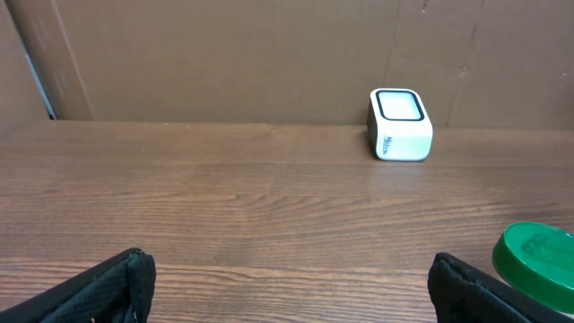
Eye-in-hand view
Input: Give the horizontal offset in the image from the fingertips to the ridged green plastic lid.
A: left 182 mm B: right 182 mm
Output: B
Input: In the approach direction, what's the distance between the fingertips and the ridged green plastic lid?
A: 938 mm B: 432 mm C: 199 mm D: 91 mm
Output: D
